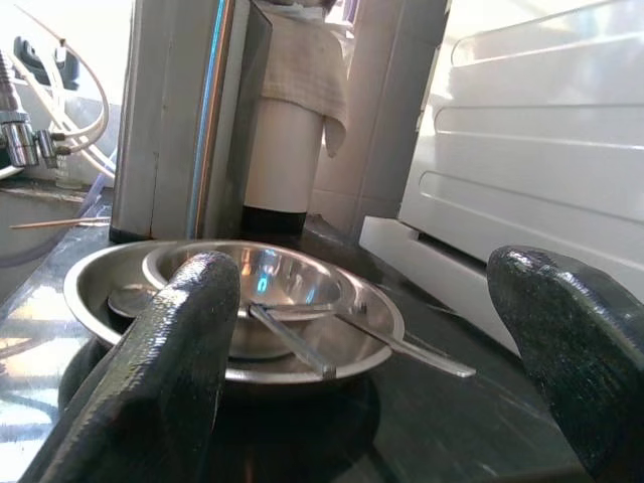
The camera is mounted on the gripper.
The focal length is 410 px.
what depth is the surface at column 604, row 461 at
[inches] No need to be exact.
3 in
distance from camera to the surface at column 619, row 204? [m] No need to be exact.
0.31 m
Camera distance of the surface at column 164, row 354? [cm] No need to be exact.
6 cm
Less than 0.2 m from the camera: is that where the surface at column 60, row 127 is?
no
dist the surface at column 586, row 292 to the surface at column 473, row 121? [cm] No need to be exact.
45 cm
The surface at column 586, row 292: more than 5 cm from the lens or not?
yes
